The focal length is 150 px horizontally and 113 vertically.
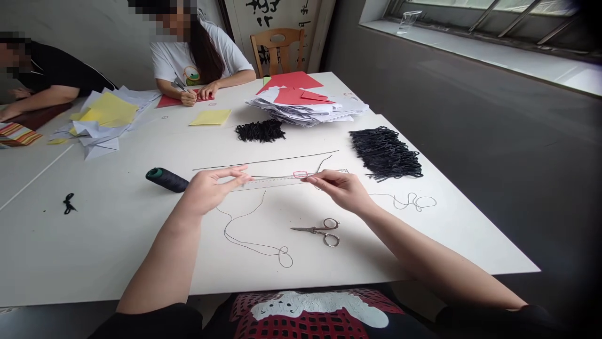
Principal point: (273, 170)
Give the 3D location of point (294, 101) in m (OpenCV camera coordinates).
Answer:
(0.081, -0.348, 0.567)

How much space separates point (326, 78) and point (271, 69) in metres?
0.725

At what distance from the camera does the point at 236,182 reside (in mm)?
245

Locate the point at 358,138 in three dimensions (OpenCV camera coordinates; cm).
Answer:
(27.6, -13.6, 48.0)

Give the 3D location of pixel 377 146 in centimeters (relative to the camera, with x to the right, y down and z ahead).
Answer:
(30.8, -9.1, 43.6)

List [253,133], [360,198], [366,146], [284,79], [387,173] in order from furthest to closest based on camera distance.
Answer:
1. [284,79]
2. [253,133]
3. [366,146]
4. [387,173]
5. [360,198]

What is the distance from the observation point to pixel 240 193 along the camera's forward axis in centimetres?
39.5

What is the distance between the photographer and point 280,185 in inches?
15.67

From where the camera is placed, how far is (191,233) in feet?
0.677

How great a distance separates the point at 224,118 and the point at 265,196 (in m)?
0.516

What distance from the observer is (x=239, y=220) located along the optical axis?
354mm

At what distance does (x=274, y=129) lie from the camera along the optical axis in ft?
1.685

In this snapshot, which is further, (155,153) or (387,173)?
(155,153)

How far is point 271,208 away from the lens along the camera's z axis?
0.365m

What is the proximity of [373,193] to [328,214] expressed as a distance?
139mm

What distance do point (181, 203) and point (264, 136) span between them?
0.387 m

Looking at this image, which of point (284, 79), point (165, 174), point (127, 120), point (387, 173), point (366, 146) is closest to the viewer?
point (165, 174)

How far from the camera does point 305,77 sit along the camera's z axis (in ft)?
2.828

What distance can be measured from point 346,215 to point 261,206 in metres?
0.198

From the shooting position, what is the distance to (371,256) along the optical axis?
0.283m

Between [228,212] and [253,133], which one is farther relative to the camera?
[253,133]

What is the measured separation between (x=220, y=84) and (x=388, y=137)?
909 mm

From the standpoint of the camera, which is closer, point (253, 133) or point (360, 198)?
point (360, 198)
